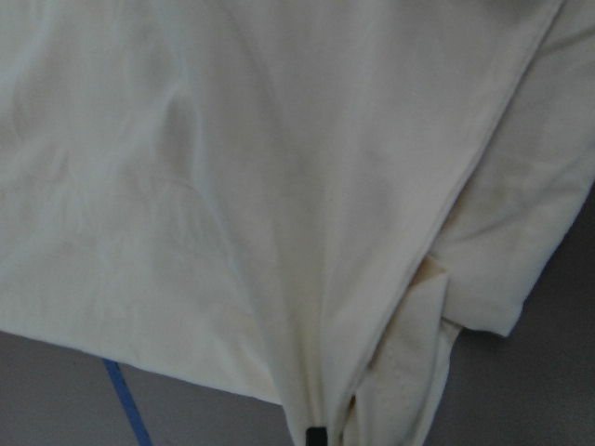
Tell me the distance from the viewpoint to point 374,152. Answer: Looks like 6.6 inches.
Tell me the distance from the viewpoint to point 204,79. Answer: Looks like 7.2 inches.
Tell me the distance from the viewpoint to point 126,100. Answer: Looks like 7.9 inches.
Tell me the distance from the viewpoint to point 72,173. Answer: Looks like 8.7 inches.
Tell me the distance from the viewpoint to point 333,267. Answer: Looks like 6.5 inches.
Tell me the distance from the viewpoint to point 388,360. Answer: Looks like 6.2 inches.
